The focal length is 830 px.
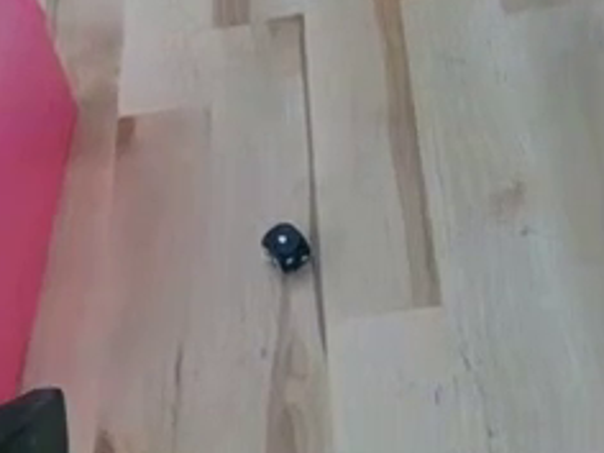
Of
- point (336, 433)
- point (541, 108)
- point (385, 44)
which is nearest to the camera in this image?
point (336, 433)

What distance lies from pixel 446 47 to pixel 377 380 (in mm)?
154

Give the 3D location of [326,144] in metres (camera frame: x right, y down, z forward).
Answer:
(0.010, -0.034, 0.349)

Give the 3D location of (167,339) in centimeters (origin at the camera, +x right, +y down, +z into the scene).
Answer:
(-5.1, 4.3, 31.5)

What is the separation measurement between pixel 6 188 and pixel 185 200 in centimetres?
7.2

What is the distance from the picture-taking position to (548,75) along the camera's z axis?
0.347 metres

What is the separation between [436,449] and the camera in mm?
276

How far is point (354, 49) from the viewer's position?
372mm

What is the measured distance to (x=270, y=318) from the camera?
0.312 metres

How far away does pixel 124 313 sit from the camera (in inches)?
12.75

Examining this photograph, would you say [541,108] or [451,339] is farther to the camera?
[541,108]

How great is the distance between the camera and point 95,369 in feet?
1.027

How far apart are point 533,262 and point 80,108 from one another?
213 millimetres

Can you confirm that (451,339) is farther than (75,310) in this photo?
No

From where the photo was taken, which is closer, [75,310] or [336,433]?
[336,433]

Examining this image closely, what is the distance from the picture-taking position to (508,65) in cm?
35.4

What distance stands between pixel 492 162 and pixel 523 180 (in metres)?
0.014

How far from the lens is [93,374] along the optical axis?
1.026 feet

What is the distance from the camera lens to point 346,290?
0.312 m

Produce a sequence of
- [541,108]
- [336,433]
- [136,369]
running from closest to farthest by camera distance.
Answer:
[336,433] → [136,369] → [541,108]

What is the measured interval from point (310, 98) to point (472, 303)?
0.387ft

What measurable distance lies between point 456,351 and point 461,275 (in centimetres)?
3.0

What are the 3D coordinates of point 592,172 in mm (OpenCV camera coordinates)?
(111, -20, 320)
